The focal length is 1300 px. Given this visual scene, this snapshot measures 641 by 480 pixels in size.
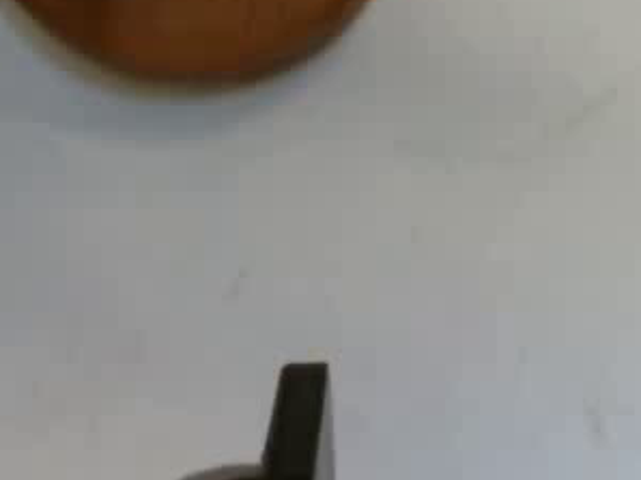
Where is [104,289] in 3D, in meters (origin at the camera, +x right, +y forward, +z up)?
(-0.068, 0.414, -0.015)

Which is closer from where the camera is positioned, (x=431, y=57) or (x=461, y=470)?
(x=461, y=470)

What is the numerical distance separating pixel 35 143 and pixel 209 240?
68 millimetres

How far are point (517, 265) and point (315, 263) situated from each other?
0.208 feet

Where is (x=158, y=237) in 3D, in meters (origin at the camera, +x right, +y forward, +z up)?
(-0.052, 0.417, 0.001)

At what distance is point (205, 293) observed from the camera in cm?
41.1

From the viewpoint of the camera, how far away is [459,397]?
1.296 feet

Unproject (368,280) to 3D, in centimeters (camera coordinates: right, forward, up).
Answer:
(1.5, 40.8, -1.3)

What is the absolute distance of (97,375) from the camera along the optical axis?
15.96 inches

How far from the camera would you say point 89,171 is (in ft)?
1.397

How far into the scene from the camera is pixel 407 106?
42.4 cm

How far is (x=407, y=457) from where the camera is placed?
391 millimetres

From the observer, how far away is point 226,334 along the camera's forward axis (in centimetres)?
40.6

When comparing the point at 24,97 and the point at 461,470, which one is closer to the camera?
the point at 461,470

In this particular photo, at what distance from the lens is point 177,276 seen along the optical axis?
413 millimetres

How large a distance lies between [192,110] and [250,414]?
0.103m

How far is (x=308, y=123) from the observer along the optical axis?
1.394 feet

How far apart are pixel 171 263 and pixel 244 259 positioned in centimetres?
2.3
